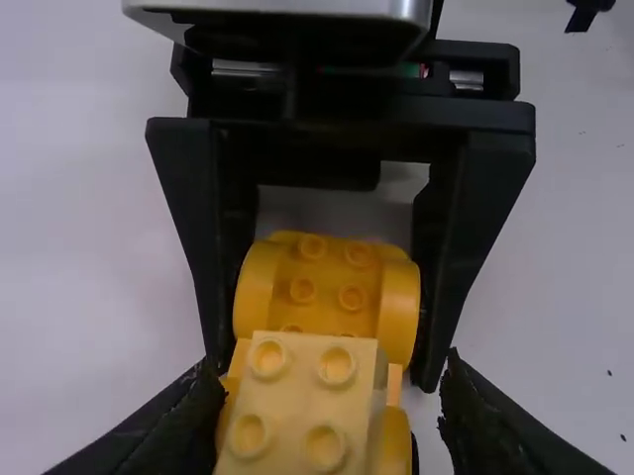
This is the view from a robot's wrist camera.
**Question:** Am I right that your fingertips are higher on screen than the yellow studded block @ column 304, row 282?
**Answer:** No.

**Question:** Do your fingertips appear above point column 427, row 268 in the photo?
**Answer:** No.

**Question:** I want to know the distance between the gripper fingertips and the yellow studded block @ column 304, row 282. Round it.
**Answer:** Around 3cm, I'd say.

